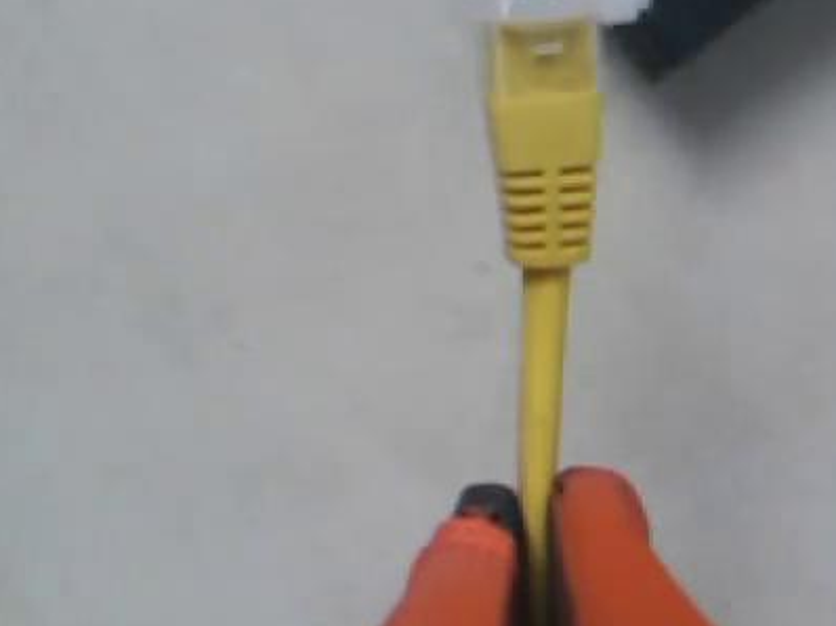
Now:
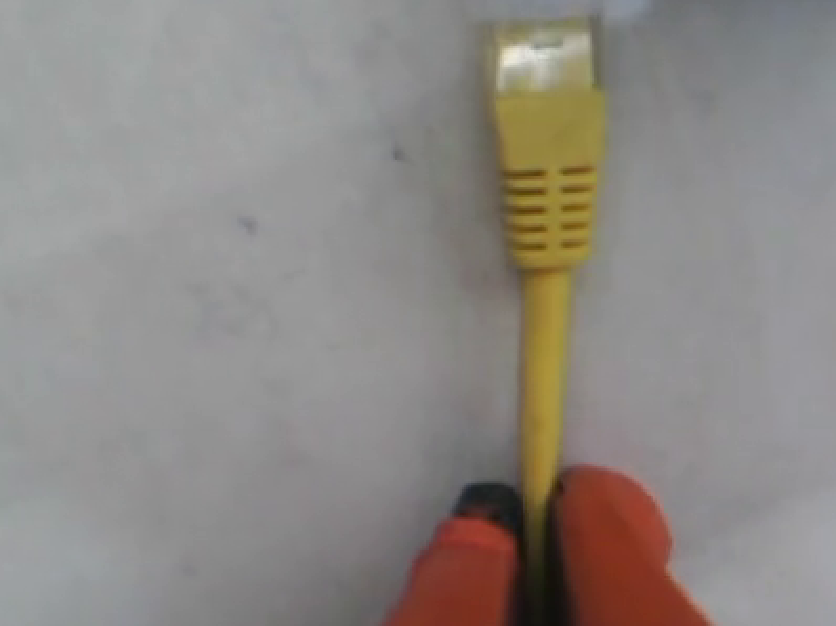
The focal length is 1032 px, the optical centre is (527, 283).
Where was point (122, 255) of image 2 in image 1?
[408, 309]
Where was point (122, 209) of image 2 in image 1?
[407, 280]
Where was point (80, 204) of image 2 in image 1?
[383, 279]
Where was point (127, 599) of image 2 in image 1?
[419, 536]
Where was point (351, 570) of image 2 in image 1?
hidden
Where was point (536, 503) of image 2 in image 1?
on the gripper
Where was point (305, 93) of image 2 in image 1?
hidden
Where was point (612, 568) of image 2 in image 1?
on the gripper
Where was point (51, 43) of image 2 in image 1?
[364, 185]
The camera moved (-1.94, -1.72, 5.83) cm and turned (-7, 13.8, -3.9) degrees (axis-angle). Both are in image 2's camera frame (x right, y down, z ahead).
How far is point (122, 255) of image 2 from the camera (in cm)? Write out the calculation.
Same point in image 1: (408, 309)
Lens distortion: small
Without the rotation = (408, 309) rotated by (7, -13.8, 3.9) degrees = (145, 162)
Shift in y = 162 - 255 = -93 px
Pixels from centre = 162 - 283 = -121 px
Depth = (focal length · move down - pixels from centre · move ahead) / shift = (1032 · (-1.72) - (-121) · 5.83) / (-93) = (-1775.04 - (-705.43)) / (-93) = -1069.61 / (-93) = 11.5 cm
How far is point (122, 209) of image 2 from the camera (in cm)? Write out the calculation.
Same point in image 1: (407, 280)
Lens distortion: small
Without the rotation = (407, 280) rotated by (7, -13.8, 3.9) degrees = (145, 131)
Shift in y = 131 - 209 = -78 px
Pixels from centre = 131 - 283 = -152 px
Depth = (focal length · move down - pixels from centre · move ahead) / shift = (1032 · (-1.72) - (-152) · 5.83) / (-78) = (-1775.04 - (-886.16)) / (-78) = -888.88 / (-78) = 11.4 cm
